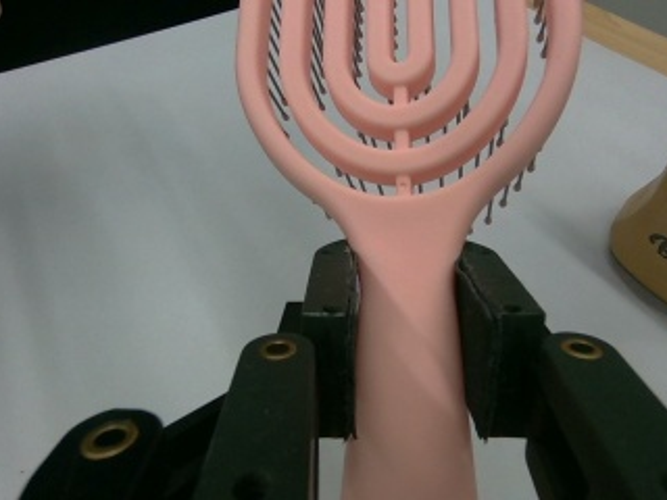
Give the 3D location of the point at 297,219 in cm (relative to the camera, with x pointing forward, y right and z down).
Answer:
(27.1, -2.1, -1.8)

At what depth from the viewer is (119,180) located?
30.2 centimetres

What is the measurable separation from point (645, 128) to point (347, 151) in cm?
31.3

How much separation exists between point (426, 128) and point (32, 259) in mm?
264

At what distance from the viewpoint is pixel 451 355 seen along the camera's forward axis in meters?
0.077

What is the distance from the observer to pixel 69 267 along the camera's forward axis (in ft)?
0.854

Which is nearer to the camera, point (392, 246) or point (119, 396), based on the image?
point (392, 246)

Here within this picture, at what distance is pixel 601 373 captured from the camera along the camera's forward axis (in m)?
0.059

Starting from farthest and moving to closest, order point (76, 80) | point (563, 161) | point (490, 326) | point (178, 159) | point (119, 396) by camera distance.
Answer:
point (76, 80) → point (178, 159) → point (563, 161) → point (119, 396) → point (490, 326)

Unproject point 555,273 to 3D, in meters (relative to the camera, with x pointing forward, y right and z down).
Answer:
(0.233, 0.118, 0.013)

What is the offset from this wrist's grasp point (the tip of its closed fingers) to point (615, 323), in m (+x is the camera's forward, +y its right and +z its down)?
(0.100, 0.122, 0.030)

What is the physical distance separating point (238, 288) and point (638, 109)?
306mm

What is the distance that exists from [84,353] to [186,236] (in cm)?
8.0

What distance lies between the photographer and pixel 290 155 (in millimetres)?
82

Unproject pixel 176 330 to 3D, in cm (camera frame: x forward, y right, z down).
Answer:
(23.0, -7.8, 4.0)

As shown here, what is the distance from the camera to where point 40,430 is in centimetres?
20.4

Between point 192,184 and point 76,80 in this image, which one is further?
point 76,80

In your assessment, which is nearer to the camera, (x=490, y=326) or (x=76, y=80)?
(x=490, y=326)

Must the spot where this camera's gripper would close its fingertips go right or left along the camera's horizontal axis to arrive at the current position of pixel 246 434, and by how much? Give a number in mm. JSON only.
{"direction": "left", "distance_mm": 26}

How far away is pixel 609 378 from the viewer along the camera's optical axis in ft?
0.192

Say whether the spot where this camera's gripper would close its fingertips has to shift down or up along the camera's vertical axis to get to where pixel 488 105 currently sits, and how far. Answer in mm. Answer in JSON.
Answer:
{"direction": "up", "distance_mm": 31}

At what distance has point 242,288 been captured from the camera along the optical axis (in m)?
0.243

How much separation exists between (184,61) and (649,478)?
42.5cm

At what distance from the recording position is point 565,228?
0.251m

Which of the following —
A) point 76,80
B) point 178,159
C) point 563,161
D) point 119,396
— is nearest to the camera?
point 119,396

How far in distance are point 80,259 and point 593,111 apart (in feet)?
1.148

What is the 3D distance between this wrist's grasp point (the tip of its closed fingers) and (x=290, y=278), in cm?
13.9
